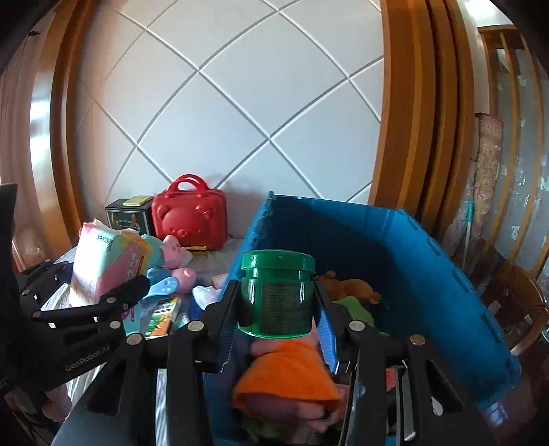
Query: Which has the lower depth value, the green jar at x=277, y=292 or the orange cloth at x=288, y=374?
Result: the green jar
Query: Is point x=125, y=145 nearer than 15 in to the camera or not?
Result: no
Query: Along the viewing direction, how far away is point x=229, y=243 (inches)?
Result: about 35.1 in
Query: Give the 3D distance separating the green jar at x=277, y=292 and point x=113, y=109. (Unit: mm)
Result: about 1113 mm
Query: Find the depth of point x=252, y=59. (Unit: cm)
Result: about 60.9 cm
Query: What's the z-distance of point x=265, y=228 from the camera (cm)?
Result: about 40.6 cm
